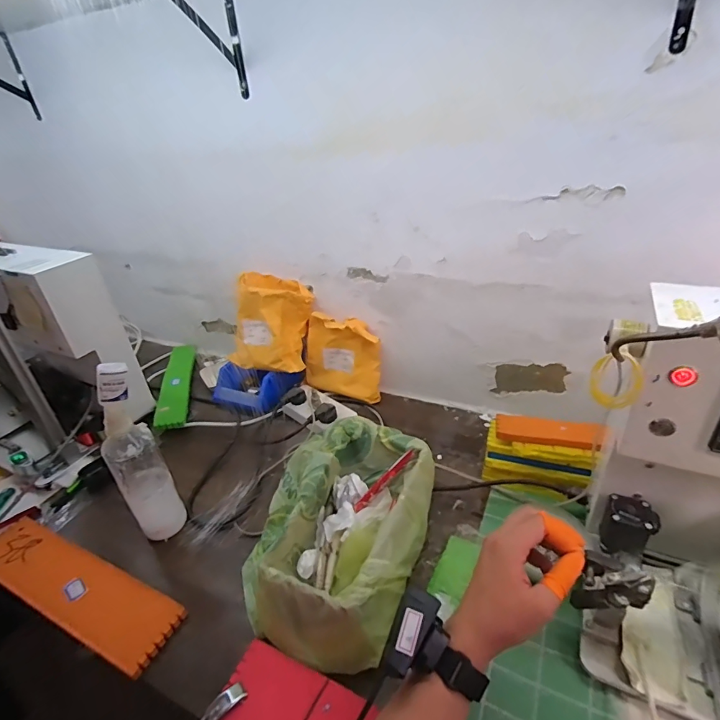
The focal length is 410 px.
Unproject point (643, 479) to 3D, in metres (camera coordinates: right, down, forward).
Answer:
(0.332, 0.139, 0.484)

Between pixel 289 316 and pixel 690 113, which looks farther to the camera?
pixel 289 316

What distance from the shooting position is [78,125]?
97.1 centimetres

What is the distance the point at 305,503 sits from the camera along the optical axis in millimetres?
528

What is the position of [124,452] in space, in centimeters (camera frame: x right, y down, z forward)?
(-30.0, 11.8, 52.7)

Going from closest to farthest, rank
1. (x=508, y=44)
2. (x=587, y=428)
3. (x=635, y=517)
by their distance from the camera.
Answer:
(x=635, y=517) < (x=508, y=44) < (x=587, y=428)

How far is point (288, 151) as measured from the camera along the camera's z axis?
72.5 cm

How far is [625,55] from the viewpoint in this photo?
48.0cm

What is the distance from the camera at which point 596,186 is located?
0.55 m

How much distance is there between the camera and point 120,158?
98.0 centimetres

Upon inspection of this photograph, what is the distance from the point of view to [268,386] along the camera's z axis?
832 millimetres

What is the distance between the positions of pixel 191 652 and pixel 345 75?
2.632 ft

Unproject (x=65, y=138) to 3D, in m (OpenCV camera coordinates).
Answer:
(-0.706, -0.530, 0.993)

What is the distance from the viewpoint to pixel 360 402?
84.8 centimetres

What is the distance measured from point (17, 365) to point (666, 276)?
3.110ft

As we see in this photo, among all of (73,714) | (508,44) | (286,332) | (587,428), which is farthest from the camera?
(73,714)

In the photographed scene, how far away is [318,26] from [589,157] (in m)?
0.42

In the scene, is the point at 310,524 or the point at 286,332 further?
the point at 286,332

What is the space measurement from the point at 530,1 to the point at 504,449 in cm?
56.4

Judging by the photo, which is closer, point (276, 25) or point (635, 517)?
point (635, 517)

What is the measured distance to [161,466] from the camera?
60.1cm

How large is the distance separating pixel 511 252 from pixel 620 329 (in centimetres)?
27.5

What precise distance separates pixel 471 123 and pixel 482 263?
0.657 feet
